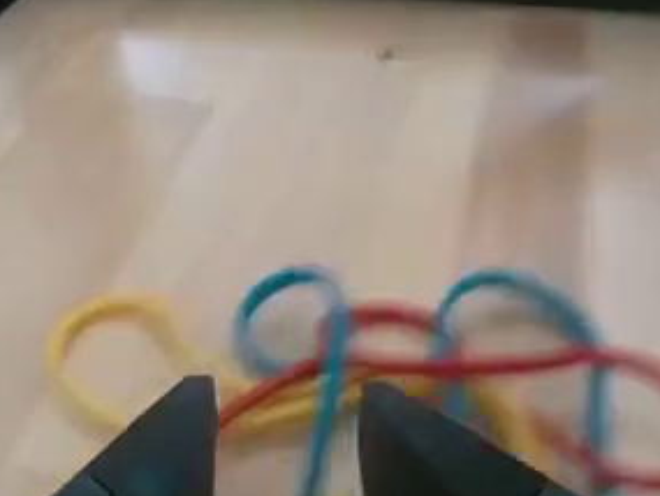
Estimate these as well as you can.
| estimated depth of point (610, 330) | 14.5 cm |
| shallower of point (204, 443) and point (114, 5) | point (204, 443) |
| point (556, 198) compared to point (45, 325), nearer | point (45, 325) |
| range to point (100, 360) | 13.7 cm |
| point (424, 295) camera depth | 15.1 cm |
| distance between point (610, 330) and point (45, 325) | 10.7 cm |
